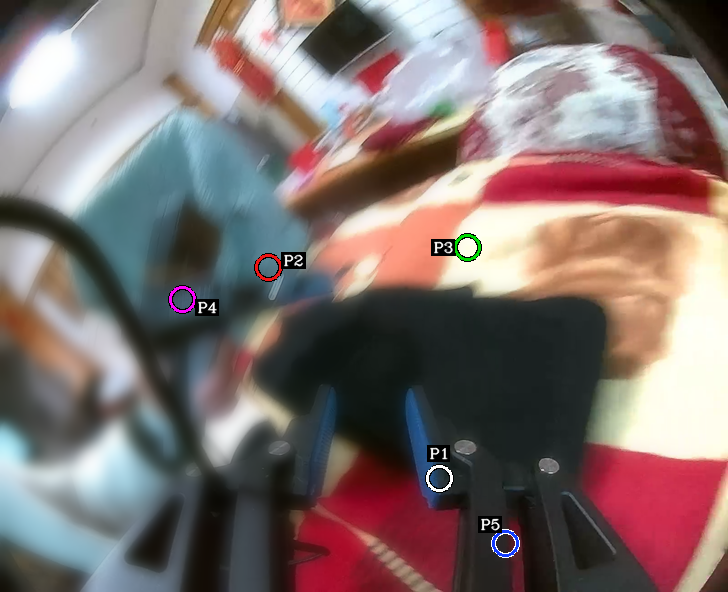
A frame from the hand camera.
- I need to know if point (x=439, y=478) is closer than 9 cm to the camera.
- yes
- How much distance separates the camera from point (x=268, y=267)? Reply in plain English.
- Relative to the camera, point (x=268, y=267) sits at a depth of 49.1 cm.
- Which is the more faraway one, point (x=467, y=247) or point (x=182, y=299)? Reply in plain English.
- From the camera's viewpoint, the farther of point (x=467, y=247) and point (x=182, y=299) is point (x=467, y=247).
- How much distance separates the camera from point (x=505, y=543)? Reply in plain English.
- Point (x=505, y=543) is at a depth of 4.1 cm.
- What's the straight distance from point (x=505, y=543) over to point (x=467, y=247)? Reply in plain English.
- From point (x=505, y=543) to point (x=467, y=247) it is 27.0 cm.
